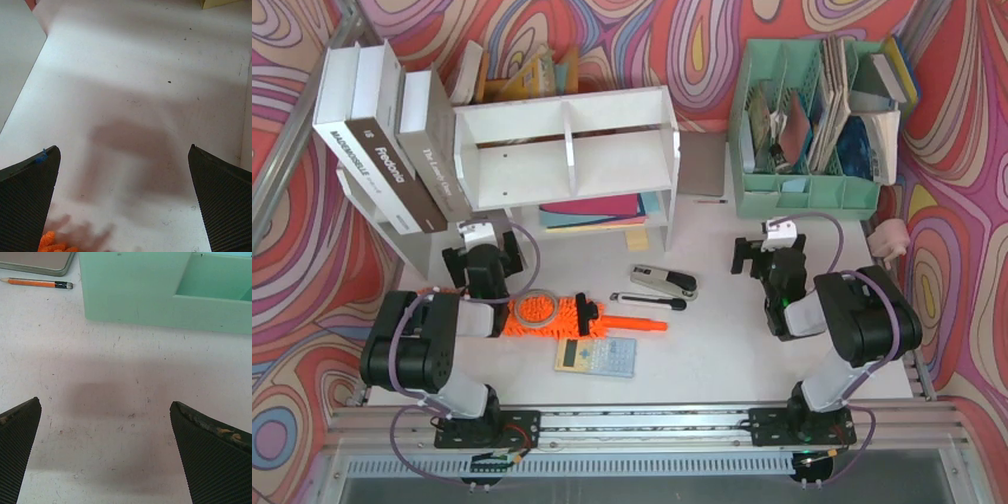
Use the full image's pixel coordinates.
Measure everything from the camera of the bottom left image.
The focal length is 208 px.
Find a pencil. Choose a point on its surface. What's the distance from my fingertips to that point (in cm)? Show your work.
Where the fingertips would meet: pixel (105, 404), depth: about 14.9 cm
Pencil: pixel (37, 283), depth: about 24.1 cm
Ahead = object depth - fingertip depth = 24.1 - 14.9 = 9.2 cm
Right of the fingertips: about -8.0 cm
Down from the fingertips: about -13.0 cm
Straight-line distance = sqrt(ahead^2 + right^2 + down^2) = sqrt(9.2^2 + (-8.0)^2 + (-13.0)^2) = 17.8 cm
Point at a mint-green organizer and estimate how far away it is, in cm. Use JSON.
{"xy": [160, 291], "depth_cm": 18.1}
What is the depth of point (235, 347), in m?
0.219
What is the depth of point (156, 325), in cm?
22.1
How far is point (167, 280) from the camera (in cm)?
17.0
